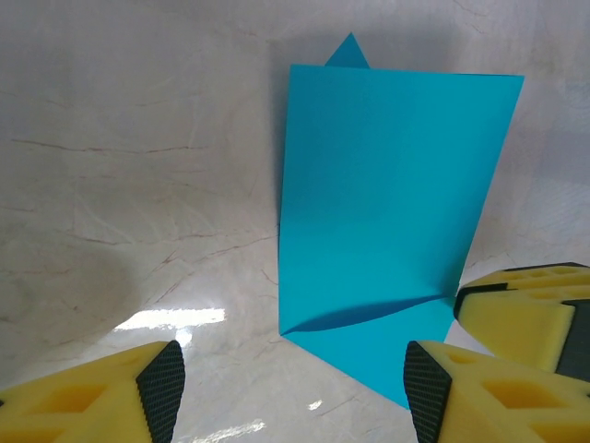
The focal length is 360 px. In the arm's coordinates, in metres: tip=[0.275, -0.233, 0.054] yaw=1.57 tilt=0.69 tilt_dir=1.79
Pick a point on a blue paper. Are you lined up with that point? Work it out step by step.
Blue paper: at (392, 151)
Where the gripper would land if lowered vertically: (221, 301)
Offset right in the image ~ 0.074 m
Offset up in the image ~ 0.044 m
Image right, in the arm's axes = (cos(yaw), sin(yaw)) = (cos(1.57), sin(1.57)) = (0.001, 1.000)
Image up, in the arm's axes = (-sin(yaw), cos(yaw)) = (-1.000, 0.001)
Move = offset right * image right + offset up * image up = 0.074 * (0.001, 1.000) + 0.044 * (-1.000, 0.001) = (-0.044, 0.074) m
Goal = tip + move = (0.275, -0.233) + (-0.044, 0.074) = (0.231, -0.159) m
Length of the move = sqrt((-0.044)**2 + 0.074**2) = 0.086 m
Lined up (within 0.02 m)? 0.086 >= 0.02, so no
